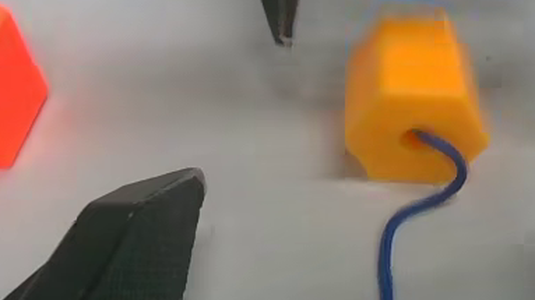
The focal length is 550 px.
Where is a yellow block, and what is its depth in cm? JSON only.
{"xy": [411, 80], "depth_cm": 11.4}
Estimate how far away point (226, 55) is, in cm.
16.3
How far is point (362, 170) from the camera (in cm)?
13.3
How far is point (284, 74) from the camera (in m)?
0.157
